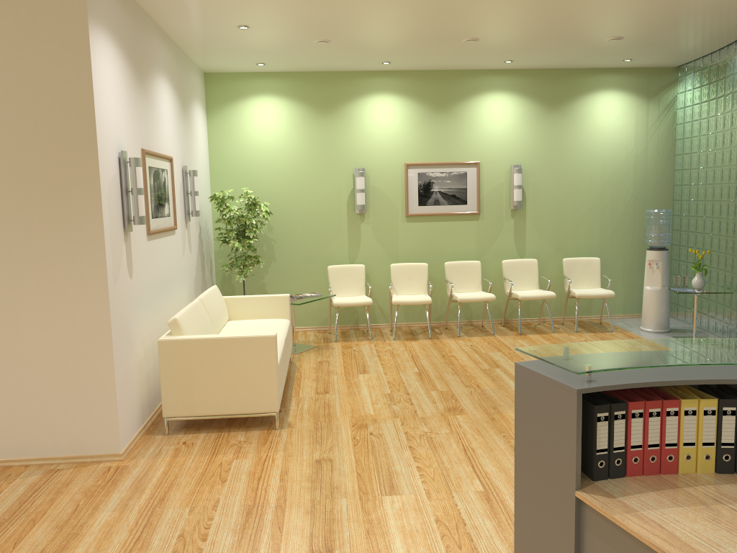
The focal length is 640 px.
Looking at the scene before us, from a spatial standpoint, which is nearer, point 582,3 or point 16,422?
point 16,422

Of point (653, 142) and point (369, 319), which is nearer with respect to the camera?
point (369, 319)

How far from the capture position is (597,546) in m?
2.17

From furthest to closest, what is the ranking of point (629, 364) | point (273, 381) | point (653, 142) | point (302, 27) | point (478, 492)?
point (653, 142)
point (302, 27)
point (273, 381)
point (478, 492)
point (629, 364)

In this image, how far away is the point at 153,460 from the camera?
436cm

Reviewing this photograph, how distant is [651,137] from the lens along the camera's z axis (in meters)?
8.53

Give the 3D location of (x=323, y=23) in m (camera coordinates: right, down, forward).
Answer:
(-0.42, -2.34, 5.90)

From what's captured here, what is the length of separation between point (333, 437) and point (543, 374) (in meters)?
2.62

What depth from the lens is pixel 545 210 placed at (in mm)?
8549

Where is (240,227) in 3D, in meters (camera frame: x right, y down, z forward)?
(-1.56, -0.59, 7.77)

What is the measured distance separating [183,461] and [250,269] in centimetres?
355

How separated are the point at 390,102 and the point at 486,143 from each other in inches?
54.1

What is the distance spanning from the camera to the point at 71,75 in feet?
13.3

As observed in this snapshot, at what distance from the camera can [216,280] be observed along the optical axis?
8.36 meters

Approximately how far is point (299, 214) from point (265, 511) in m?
5.19

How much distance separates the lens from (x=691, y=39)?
22.6 feet

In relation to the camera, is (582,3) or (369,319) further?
(369,319)

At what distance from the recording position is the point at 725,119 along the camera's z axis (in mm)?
7318

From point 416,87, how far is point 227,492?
19.5 ft

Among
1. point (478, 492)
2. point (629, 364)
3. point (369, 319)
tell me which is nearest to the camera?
point (629, 364)

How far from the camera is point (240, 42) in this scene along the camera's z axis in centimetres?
652

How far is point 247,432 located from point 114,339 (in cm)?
122

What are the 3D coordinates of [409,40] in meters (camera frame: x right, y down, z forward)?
(0.42, -2.45, 6.64)
